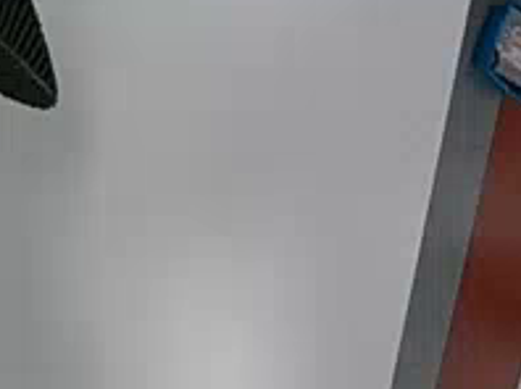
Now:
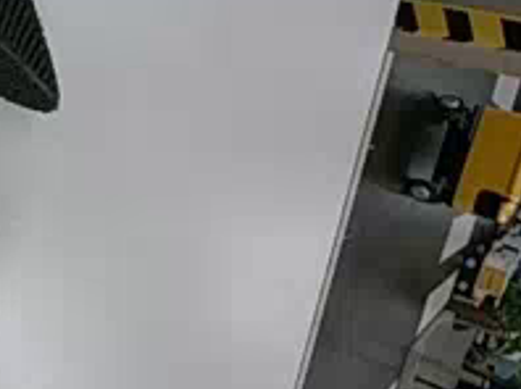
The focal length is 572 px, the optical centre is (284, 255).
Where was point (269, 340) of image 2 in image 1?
[327, 379]
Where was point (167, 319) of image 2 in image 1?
[155, 360]
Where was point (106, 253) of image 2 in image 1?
[54, 302]
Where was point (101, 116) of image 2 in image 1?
[15, 180]
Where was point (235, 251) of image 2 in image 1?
[244, 290]
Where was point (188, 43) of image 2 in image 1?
[117, 97]
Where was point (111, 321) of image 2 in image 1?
[77, 363]
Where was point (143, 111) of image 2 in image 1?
[71, 169]
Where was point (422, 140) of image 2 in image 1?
out of view
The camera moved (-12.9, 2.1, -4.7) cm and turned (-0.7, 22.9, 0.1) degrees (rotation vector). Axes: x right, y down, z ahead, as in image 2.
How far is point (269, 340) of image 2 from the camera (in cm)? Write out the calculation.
Same point in image 1: (327, 379)
Lens distortion: small
Without the rotation = (327, 379) rotated by (0.7, -22.9, -0.1) degrees = (92, 378)
Shift in x = 92 - 269 = -177 px
Pixels from centre = 92 - 284 = -192 px
Depth = (focal length * move right - pixels from centre * move ahead) / shift = (572 * (-12.9) - (-192) * (-4.7)) / (-177) = (-7378.8 - 902.4) / (-177) = -8281.2 / (-177) = 46.8 cm
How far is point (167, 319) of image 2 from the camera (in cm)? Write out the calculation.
Same point in image 1: (155, 360)
Lens distortion: small
Without the rotation = (155, 360) rotated by (0.7, -22.9, -0.1) degrees = (-125, 373)
Shift in x = -125 - 167 = -292 px
Pixels from centre = -125 - 284 = -409 px
Depth = (focal length * move right - pixels from centre * move ahead) / shift = (572 * (-12.9) - (-409) * (-4.7)) / (-292) = (-7378.8 - 1922.3) / (-292) = -9301.1 / (-292) = 31.9 cm
